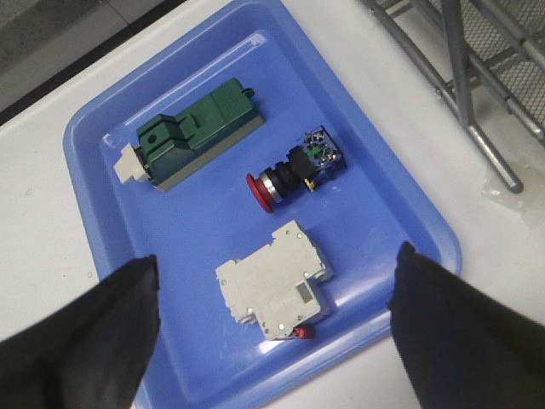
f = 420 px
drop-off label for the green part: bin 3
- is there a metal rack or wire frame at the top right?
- yes, there is
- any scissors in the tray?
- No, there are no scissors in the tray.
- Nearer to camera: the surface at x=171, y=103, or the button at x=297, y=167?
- The button at x=297, y=167
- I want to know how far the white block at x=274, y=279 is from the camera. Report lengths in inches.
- Approx. 11.7 inches
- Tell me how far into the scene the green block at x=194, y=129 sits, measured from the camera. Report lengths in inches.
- Approx. 14.8 inches
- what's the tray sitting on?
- a white tabletop
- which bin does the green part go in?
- bin 3
